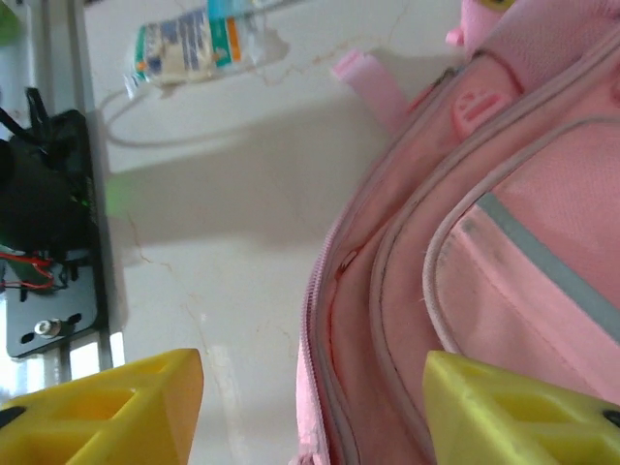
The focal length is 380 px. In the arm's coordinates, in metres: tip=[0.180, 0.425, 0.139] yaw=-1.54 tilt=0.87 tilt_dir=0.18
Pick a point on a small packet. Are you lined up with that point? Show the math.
Small packet: at (190, 47)
Spot straight below the gripper: (342, 377)
Error right in the picture ≈ -0.130 m
Error up in the picture ≈ 0.270 m
Picture right, in the arm's axes = (cos(yaw), sin(yaw)) = (cos(-1.54), sin(-1.54)) = (0.031, -1.000)
Picture up, in the arm's axes = (-sin(yaw), cos(yaw)) = (1.000, 0.031)
Move = error right × picture right + error up × picture up = -0.130 × (0.031, -1.000) + 0.270 × (1.000, 0.031) = (0.266, 0.138) m
Target = tip + move = (0.180, 0.425) + (0.266, 0.138) = (0.446, 0.563) m
Distance to move = √(0.266² + 0.138²) = 0.300 m
Lined up (within 0.02 m)? 0.300 ≥ 0.02, so no
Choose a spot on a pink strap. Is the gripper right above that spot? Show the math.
Pink strap: at (360, 70)
Spot straight below the gripper: (342, 377)
Error right in the picture ≈ 0.015 m
Error up in the picture ≈ 0.206 m
Picture right, in the arm's axes = (cos(yaw), sin(yaw)) = (cos(-1.54), sin(-1.54)) = (0.031, -1.000)
Picture up, in the arm's axes = (-sin(yaw), cos(yaw)) = (1.000, 0.031)
Move = error right × picture right + error up × picture up = 0.015 × (0.031, -1.000) + 0.206 × (1.000, 0.031) = (0.206, -0.009) m
Target = tip + move = (0.180, 0.425) + (0.206, -0.009) = (0.386, 0.416) m
Distance to move = √(0.206² + (-0.009)²) = 0.206 m
Lined up (within 0.02 m)? 0.206 ≥ 0.02, so no
